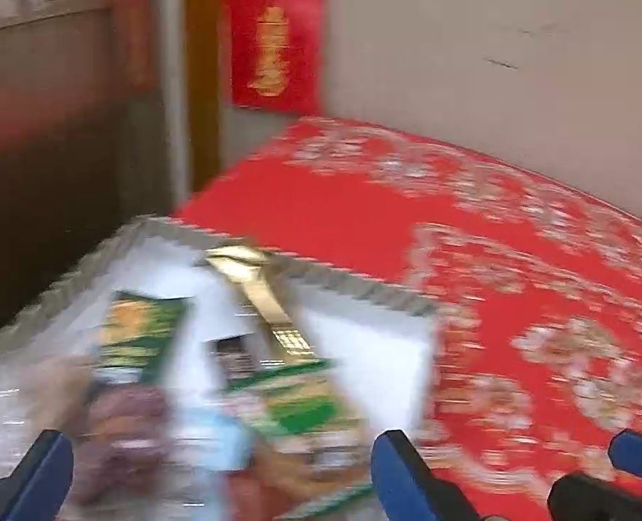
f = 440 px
**Let me know the depth of the spot at (305, 64).**
About 68.0 cm.

**Estimate how far from the lens the spot at (383, 139) is.**
About 65.0 cm.

**Identify whichever of the spot at (171, 96) and the spot at (300, 453) lies farther from the camera.**
The spot at (171, 96).

